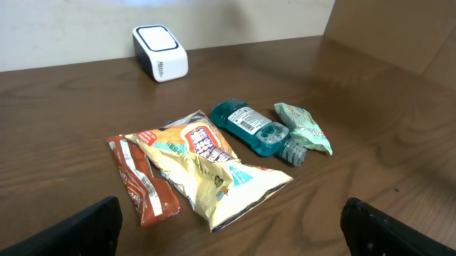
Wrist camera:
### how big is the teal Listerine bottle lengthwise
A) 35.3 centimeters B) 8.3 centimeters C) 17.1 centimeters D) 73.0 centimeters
C

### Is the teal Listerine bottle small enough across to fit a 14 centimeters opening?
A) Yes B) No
A

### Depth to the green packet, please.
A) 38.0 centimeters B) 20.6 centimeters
A

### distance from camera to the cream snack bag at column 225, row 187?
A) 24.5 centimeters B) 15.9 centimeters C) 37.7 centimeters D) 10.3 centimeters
A

